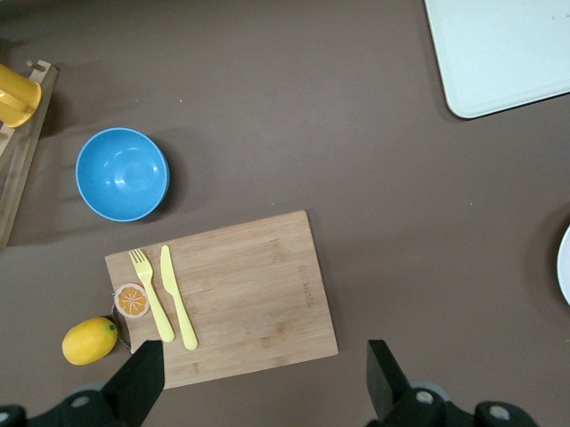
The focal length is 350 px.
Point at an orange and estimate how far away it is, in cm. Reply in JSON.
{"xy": [131, 300], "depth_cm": 54.9}
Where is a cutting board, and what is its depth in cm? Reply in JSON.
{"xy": [252, 289], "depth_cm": 54.3}
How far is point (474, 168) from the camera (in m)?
0.528
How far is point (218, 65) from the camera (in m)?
0.529
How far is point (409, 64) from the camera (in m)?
0.518
